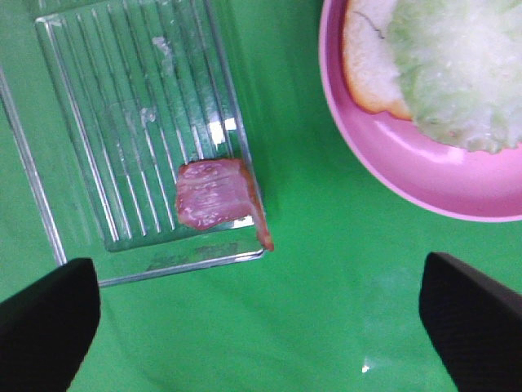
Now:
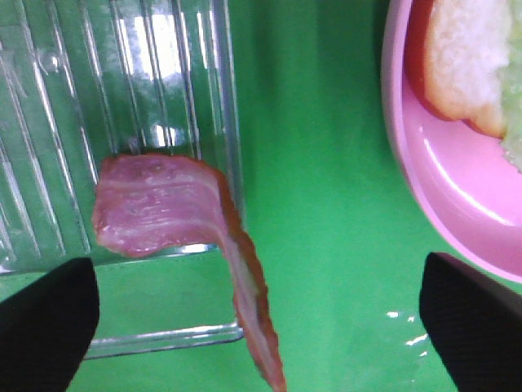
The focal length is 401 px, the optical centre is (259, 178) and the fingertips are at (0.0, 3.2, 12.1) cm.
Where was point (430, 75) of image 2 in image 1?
[353, 88]
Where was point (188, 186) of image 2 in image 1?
[228, 178]
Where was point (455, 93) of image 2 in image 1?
[372, 96]
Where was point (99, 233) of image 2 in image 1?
[179, 214]
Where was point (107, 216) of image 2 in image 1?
[183, 203]
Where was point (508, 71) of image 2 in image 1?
[401, 78]
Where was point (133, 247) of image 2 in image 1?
[200, 223]
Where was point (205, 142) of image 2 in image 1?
[235, 150]
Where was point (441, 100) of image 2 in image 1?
[365, 101]
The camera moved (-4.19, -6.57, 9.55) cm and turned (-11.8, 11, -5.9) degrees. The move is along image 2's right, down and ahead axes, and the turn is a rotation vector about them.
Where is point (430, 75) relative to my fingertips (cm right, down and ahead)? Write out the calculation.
Same point in image 1: (353, 88)
Lens distortion: small
With the camera's turn undone = (353, 88) rotated by (11.8, -11, 5.9) degrees = (291, 7)
Disparity in x = 291 − 430 = -139 px
Pixels from centre = 291 − 259 = 32 px
Depth = (focal length × move right − pixels from centre × move ahead) / disparity = (401 × (-4.19) − 32 × 9.55) / (-139) = (-1680.19 − 305.6) / (-139) = -1985.79 / (-139) = 14.3 cm
Right of the camera = (x − centre x) × depth / focal length = (430 − 259) × 14.3 / 401 = 6.1 cm
Down from the camera = (y − centre y) × depth / focal length = (75 − 178) × 14.3 / 401 = -3.7 cm
From the fingertips = (right, down, depth) − fingertips = (6.1, -3.7, 14.3) − (0.0, 3.2, 12.1) = (6.1, -6.9, 2.2) cm
Between the fingers? no
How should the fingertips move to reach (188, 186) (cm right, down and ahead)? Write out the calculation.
Same point in image 1: (228, 178)
Lens distortion: small
With the camera's turn undone = (228, 178) rotated by (11.8, -11, 5.9) degrees = (151, 85)
Disparity in y = 85 − 186 = -101 px
Pixels from centre = 85 − 178 = -93 px
Depth = (focal length × move down − pixels from centre × move ahead) / disparity = (401 × (-6.57) − (-93) × 9.55) / (-101) = (-2634.57 − (-888.15)) / (-101) = -1746.42 / (-101) = 17.3 cm
Right of the camera = (x − centre x) × depth / focal length = (188 − 259) × 17.3 / 401 = -3.1 cm
Down from the camera = (y − centre y) × depth / focal length = (186 − 178) × 17.3 / 401 = 0.3 cm
From the fingertips = (right, down, depth) − fingertips = (-3.1, 0.3, 17.3) − (0.0, 3.2, 12.1) = (-3.1, -2.9, 5.2) cm
Between the fingers? no
